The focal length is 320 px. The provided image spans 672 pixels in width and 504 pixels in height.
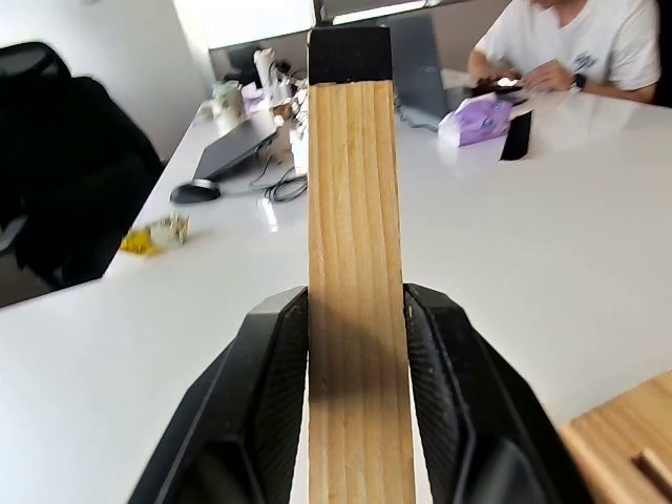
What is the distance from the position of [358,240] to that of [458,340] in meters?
0.044

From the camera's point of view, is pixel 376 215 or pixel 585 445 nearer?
pixel 376 215

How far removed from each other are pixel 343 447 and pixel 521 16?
1.269m

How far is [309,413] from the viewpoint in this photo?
89 millimetres

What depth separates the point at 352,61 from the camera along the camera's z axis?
10.9 centimetres

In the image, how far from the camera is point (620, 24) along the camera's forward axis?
791 millimetres

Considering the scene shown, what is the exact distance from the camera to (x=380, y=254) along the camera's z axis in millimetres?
97

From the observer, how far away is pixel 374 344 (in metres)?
0.091

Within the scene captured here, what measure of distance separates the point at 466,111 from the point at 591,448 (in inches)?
24.96

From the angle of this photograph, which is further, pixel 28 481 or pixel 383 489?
pixel 28 481

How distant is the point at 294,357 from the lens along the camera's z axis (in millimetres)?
79

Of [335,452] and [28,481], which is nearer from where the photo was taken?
[335,452]

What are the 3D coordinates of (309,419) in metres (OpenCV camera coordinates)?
(-0.010, 0.041, 0.089)

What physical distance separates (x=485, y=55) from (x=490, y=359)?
132.5 centimetres

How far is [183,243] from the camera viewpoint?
0.586 metres

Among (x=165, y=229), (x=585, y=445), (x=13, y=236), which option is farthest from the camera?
(x=13, y=236)

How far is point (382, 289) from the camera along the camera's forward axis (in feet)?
0.310

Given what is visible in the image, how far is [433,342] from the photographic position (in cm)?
6.7

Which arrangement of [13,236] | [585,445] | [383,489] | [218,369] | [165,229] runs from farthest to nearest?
[13,236] → [165,229] → [585,445] → [383,489] → [218,369]

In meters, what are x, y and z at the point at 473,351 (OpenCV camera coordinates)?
(0.025, 0.016, 0.063)

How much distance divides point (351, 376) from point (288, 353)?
0.023 m

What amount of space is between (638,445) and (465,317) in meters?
0.225

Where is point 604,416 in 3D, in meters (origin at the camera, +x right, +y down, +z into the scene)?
(0.176, 0.098, 0.216)
